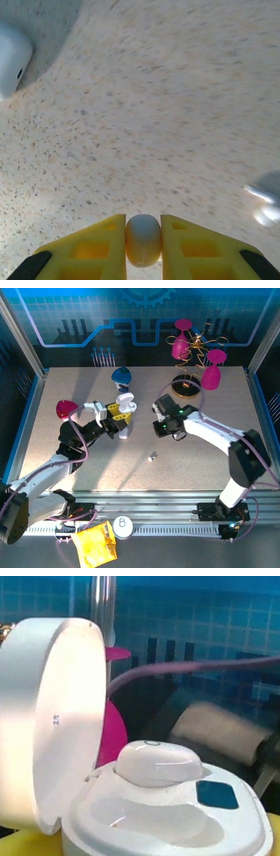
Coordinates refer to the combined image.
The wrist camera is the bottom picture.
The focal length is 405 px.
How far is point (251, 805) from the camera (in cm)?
7.8
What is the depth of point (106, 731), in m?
0.507
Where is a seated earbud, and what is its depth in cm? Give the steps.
Pixel: (159, 763)
Edge pixels: (116, 764), (201, 764)
Span in the image = 201 − 116 = 85 px
True span ≈ 1.7 cm
Depth = focal length × true span ÷ span in the image = 405 × 1.7 ÷ 85 = 8.1 cm
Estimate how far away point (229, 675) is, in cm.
78.9
